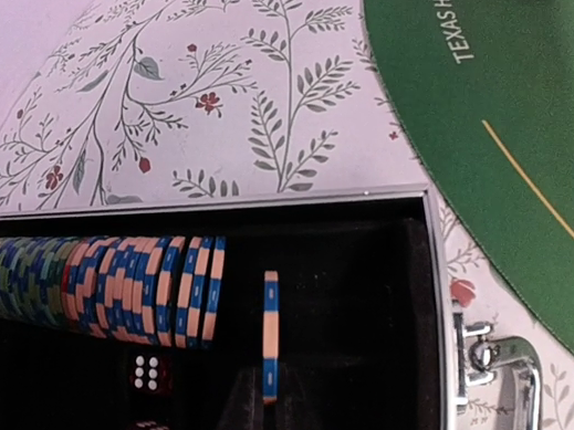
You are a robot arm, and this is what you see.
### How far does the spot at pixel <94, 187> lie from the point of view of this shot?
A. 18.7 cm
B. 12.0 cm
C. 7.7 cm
A. 18.7 cm

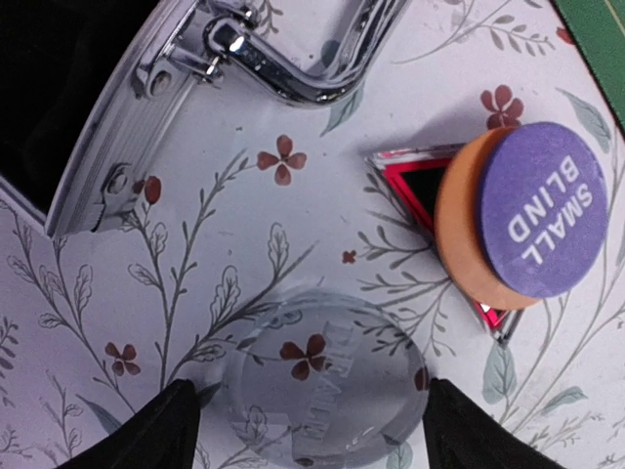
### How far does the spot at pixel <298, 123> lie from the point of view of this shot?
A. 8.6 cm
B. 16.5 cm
A. 8.6 cm

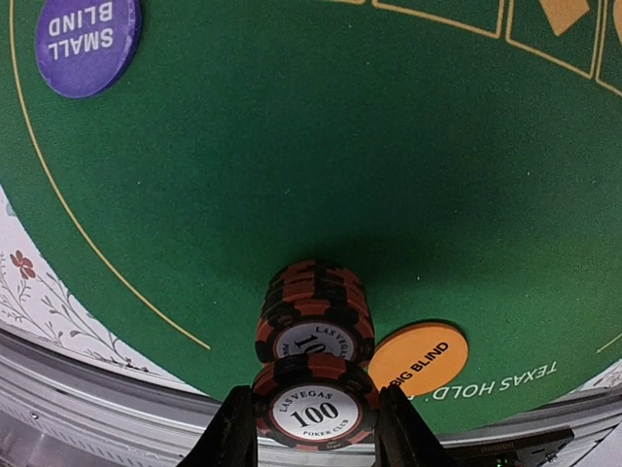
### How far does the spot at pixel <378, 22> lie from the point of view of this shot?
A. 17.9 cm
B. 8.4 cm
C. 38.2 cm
B. 8.4 cm

